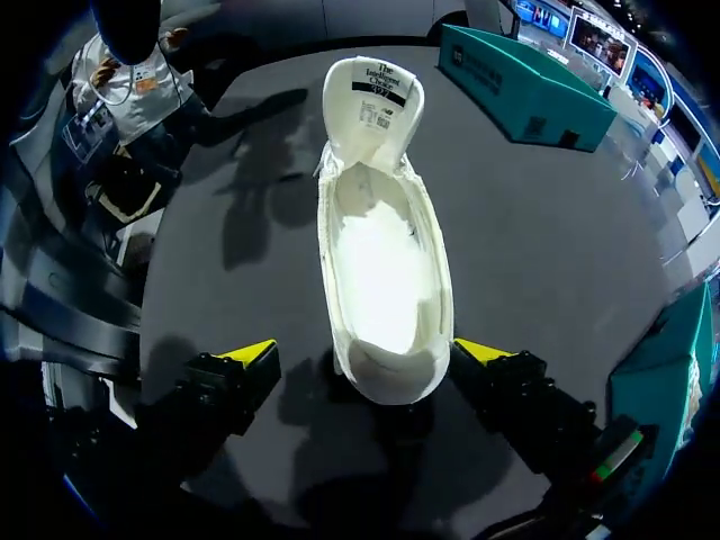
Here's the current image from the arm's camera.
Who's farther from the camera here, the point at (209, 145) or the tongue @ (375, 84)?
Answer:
The point at (209, 145)
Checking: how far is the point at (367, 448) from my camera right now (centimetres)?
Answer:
16.3 centimeters
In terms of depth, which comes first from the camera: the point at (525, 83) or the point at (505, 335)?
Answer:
The point at (505, 335)
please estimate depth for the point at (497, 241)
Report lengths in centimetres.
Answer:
24.0 centimeters
